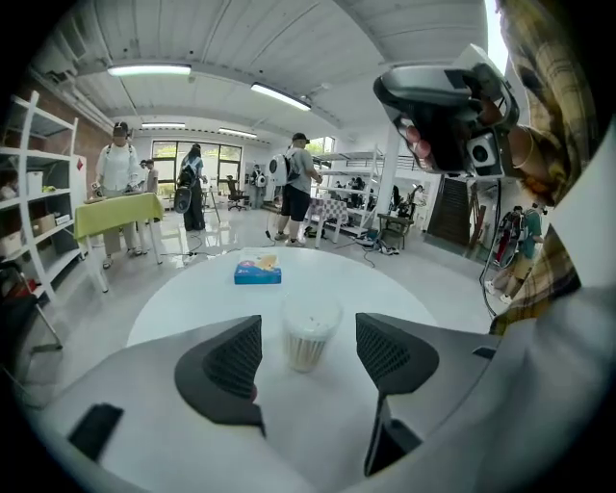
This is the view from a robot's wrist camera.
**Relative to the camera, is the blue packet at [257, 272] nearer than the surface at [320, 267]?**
yes

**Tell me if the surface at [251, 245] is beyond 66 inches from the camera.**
yes

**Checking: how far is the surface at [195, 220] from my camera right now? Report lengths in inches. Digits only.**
91.9

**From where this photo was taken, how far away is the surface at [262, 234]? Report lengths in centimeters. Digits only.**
266.0

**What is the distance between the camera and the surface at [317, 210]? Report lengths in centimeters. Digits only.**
213.7

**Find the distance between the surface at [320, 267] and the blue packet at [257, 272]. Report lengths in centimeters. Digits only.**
15.9

